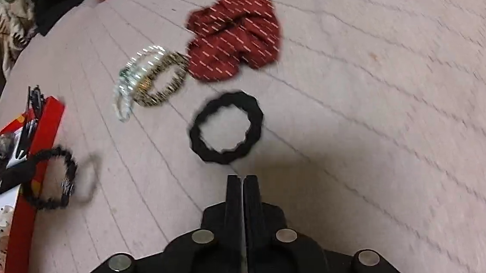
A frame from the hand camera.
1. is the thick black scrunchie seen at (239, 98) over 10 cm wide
No
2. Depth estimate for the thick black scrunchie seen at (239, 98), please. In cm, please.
Measured from the camera, the thick black scrunchie seen at (239, 98) is 19.4 cm away.
